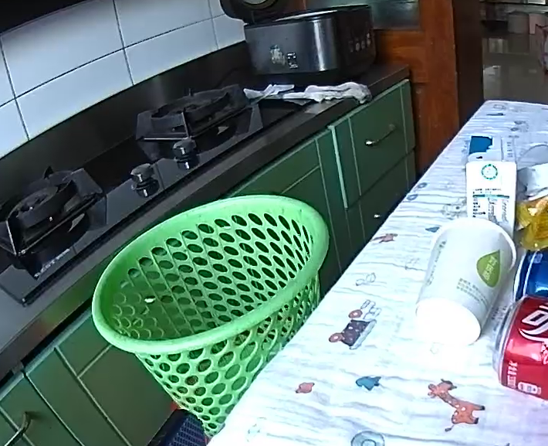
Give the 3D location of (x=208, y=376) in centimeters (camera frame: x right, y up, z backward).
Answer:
(-6.8, -14.5, -44.8)

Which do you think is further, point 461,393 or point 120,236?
point 120,236

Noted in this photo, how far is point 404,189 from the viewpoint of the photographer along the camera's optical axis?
1.345 m

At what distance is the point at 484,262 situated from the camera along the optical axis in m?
0.326

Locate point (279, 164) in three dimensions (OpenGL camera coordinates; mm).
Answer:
(9, 112, -911)

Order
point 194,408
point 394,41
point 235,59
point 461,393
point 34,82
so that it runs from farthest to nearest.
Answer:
point 235,59 > point 394,41 > point 34,82 > point 194,408 > point 461,393

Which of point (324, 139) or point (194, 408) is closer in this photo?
point (194, 408)

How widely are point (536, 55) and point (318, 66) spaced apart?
3.892m

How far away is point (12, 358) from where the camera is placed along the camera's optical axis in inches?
21.26

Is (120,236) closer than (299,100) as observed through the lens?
Yes

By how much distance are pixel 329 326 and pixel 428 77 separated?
1.065 meters

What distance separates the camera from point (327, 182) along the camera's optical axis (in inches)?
40.98

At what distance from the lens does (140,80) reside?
4.036 ft

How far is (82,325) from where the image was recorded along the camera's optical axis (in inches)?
24.66

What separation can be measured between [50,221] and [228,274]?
376 mm

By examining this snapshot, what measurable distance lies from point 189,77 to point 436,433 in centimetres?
125.6

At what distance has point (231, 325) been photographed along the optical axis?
0.399 metres

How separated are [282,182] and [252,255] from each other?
317 mm

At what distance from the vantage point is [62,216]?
2.617ft

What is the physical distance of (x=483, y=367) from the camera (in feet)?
1.002

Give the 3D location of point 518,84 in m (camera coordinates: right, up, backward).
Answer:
(1.904, 1.184, -3.395)

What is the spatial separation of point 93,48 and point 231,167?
59.9cm

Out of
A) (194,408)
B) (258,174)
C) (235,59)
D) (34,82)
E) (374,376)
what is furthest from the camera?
(235,59)
